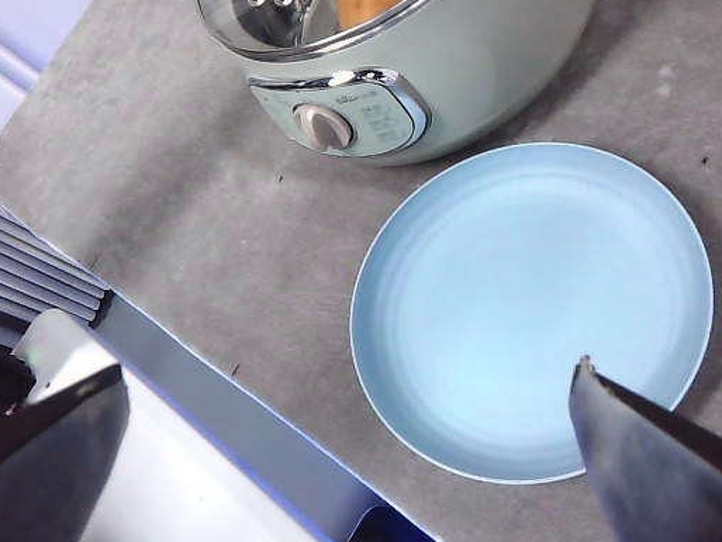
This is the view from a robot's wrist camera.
<question>Work out whether the surface at (168, 504) or the surface at (62, 273) is the more distant one.</question>
<answer>the surface at (62, 273)</answer>
<question>How far into the scene is the surface at (369, 276), counting from the camera?</question>
<answer>16.3 inches</answer>
<question>Could you tell me how far apart the surface at (62, 273) and the surface at (156, 58) really are?</question>
<answer>44.4 inches</answer>
<question>How far away does the surface at (156, 58) sit from the point where this was shot?</question>
<answer>27.1 inches</answer>
